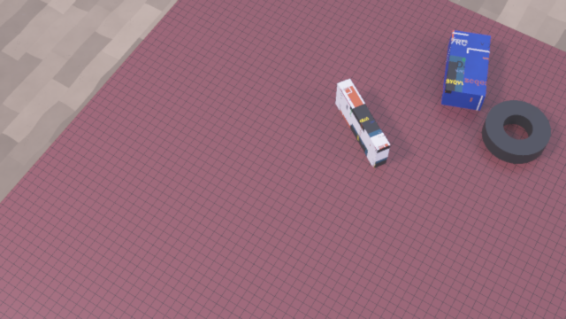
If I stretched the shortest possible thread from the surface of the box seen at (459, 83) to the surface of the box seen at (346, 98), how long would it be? 93 mm
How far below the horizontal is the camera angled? 60 degrees
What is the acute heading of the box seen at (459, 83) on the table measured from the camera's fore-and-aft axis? 12 degrees
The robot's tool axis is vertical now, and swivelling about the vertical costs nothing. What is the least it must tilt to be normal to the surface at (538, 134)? 0 degrees
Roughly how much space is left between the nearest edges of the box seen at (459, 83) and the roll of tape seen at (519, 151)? 12 mm
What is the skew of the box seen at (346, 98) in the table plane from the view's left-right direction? 65 degrees
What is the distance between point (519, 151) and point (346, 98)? 193 mm
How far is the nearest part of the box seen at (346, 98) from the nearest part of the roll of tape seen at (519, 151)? 113 mm
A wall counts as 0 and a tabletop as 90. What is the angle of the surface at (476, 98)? 2 degrees
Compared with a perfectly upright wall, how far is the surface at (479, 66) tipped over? 90 degrees
